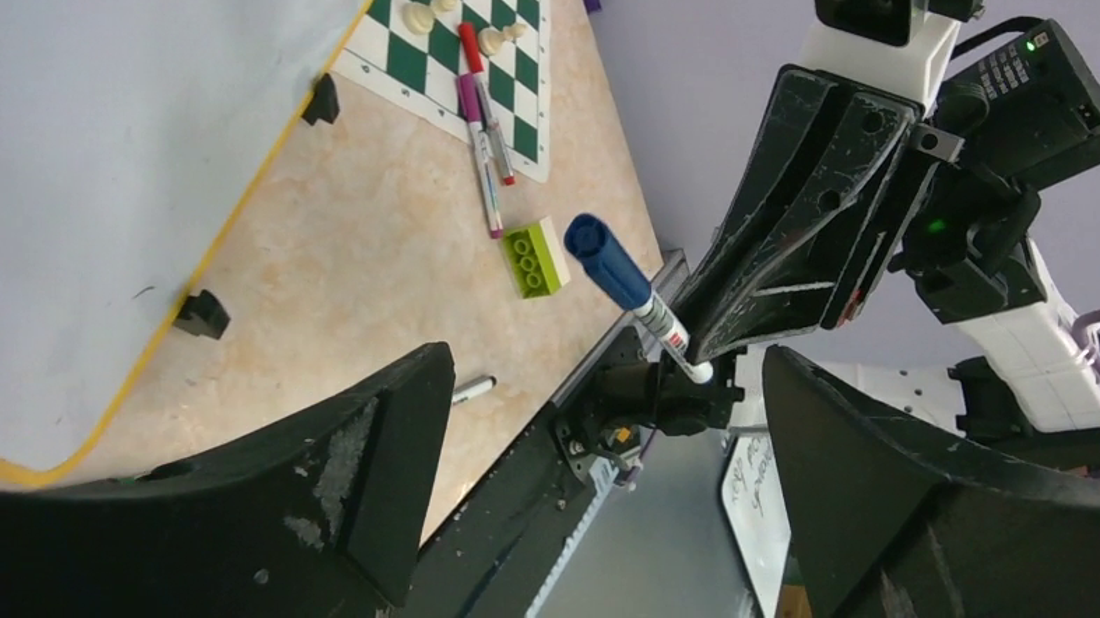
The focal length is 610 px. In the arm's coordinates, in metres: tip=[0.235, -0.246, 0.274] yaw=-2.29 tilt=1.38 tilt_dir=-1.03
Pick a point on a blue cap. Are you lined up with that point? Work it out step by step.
Blue cap: at (590, 243)
Going straight down, the gripper lands at: (129, 421)
Offset right in the image ≈ -0.009 m, after correcting for the viewing angle (in raw pixels, the point is right of the landing spot)
Offset up in the image ≈ 0.027 m
Image right, in the arm's axes = (cos(yaw), sin(yaw)) = (cos(-2.29), sin(-2.29)) = (-0.659, -0.752)
Image up, in the arm's axes = (-sin(yaw), cos(yaw)) = (0.752, -0.659)
Move = offset right × image right + offset up × image up = -0.009 × (-0.659, -0.752) + 0.027 × (0.752, -0.659) = (0.026, -0.011) m
Target = tip + move = (0.235, -0.246) + (0.026, -0.011) = (0.261, -0.257) m
Length of the move = √(0.026² + (-0.011)²) = 0.028 m
Lined up (within 0.02 m)? 0.028 ≥ 0.02, so no
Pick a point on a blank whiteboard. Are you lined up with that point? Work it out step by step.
Blank whiteboard: at (171, 44)
Going straight down, the gripper lands at: (129, 421)
Offset right in the image ≈ -0.057 m, after correcting for the viewing angle (in raw pixels, the point is right of the landing spot)
Offset up in the image ≈ 0.124 m
Image right, in the arm's axes = (cos(yaw), sin(yaw)) = (cos(-2.29), sin(-2.29)) = (-0.659, -0.752)
Image up, in the arm's axes = (-sin(yaw), cos(yaw)) = (0.752, -0.659)
Move = offset right × image right + offset up × image up = -0.057 × (-0.659, -0.752) + 0.124 × (0.752, -0.659) = (0.131, -0.039) m
Target = tip + move = (0.235, -0.246) + (0.131, -0.039) = (0.366, -0.285) m
Length of the move = √(0.131² + (-0.039)²) = 0.137 m
Lined up (within 0.02 m)? 0.137 ≥ 0.02, so no
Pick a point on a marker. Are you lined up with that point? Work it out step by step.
Marker: at (471, 111)
Going straight down, the gripper lands at: (129, 421)
Offset right in the image ≈ 0.182 m
Offset up in the image ≈ 0.274 m
Image right, in the arm's axes = (cos(yaw), sin(yaw)) = (cos(-2.29), sin(-2.29)) = (-0.659, -0.752)
Image up, in the arm's axes = (-sin(yaw), cos(yaw)) = (0.752, -0.659)
Move = offset right × image right + offset up × image up = 0.182 × (-0.659, -0.752) + 0.274 × (0.752, -0.659) = (0.086, -0.317) m
Target = tip + move = (0.235, -0.246) + (0.086, -0.317) = (0.321, -0.563) m
Length of the move = √(0.086² + (-0.317)²) = 0.328 m
Lined up (within 0.02 m)? 0.328 ≥ 0.02, so no
